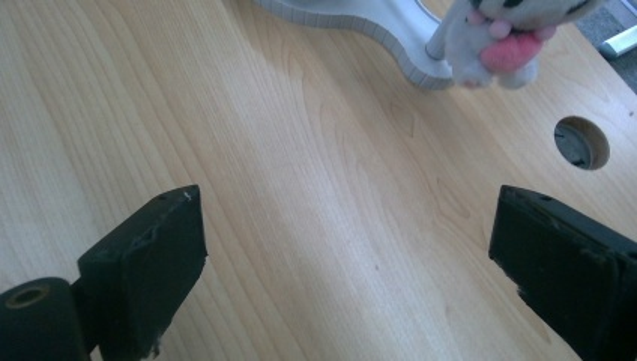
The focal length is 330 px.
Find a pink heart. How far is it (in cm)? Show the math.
Location: (511, 51)
Edge pixels: (504, 37), (519, 67)
Apparent size = √((519 − 504)² + (67 − 37)²) = 34 px
Real size ≈ 2.0 cm
Distance = focal length × real size ÷ apparent size = 330 × 2.0 ÷ 34 = 19.4 cm
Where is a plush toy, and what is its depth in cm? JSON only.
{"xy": [501, 29], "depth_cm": 18.9}
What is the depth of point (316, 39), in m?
0.275
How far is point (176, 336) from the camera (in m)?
0.198
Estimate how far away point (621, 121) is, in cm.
28.7
